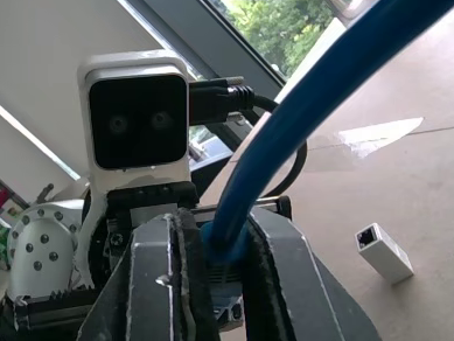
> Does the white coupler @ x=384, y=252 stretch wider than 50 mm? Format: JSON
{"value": false}
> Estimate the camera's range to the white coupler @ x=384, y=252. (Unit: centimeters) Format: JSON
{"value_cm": 28.1}
